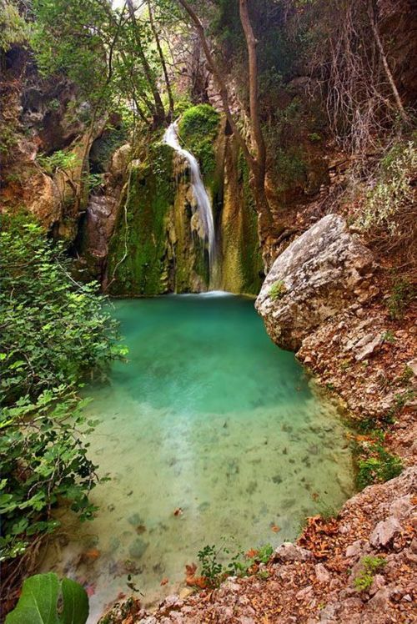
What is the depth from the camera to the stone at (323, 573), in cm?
148.1
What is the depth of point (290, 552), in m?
1.722
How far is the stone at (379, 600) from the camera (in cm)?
108.5
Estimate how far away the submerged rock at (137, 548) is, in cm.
209.8
